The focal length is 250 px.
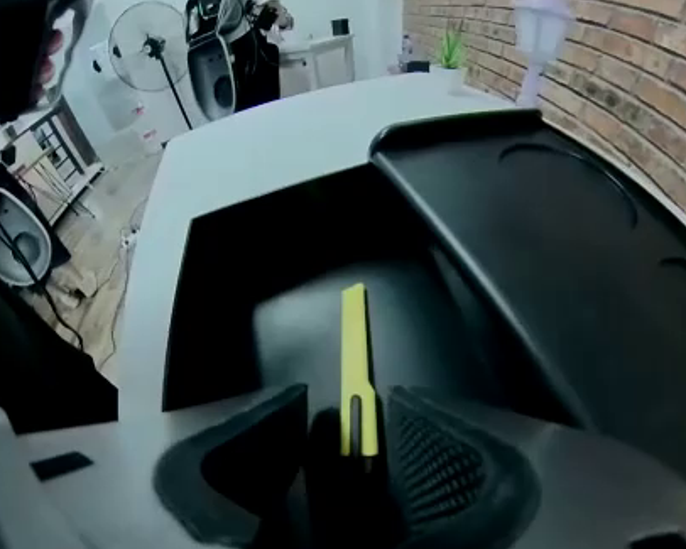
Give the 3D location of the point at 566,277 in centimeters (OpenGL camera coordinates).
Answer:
(7.6, -0.3, -7.0)

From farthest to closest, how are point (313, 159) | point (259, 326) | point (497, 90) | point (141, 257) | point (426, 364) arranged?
point (497, 90) > point (313, 159) > point (141, 257) > point (259, 326) > point (426, 364)

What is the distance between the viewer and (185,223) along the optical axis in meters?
0.23

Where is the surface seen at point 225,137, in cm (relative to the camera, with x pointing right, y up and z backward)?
(-18.9, 21.4, -35.4)

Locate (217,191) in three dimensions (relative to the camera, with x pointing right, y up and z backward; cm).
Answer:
(-13.9, 8.9, -25.6)

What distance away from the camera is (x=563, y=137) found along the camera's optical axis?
0.12 metres

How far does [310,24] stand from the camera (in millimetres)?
1460

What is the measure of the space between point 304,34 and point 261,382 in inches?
94.64

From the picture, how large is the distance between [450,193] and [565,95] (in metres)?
0.71

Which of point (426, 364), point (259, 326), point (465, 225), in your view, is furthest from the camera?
point (259, 326)

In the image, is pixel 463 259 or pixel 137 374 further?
pixel 137 374

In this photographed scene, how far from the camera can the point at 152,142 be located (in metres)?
2.09

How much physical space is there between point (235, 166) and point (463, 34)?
1188mm

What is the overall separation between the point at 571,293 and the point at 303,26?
95.36 inches

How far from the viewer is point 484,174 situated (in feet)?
0.34

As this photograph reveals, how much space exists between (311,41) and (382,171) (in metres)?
1.77

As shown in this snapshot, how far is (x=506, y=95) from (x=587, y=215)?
0.93m

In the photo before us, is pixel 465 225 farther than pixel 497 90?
No

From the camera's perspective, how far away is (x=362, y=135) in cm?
28.9

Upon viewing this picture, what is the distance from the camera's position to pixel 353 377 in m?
0.12

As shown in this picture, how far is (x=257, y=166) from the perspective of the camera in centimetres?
27.6

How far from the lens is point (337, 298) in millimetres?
156

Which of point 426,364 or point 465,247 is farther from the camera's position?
point 426,364
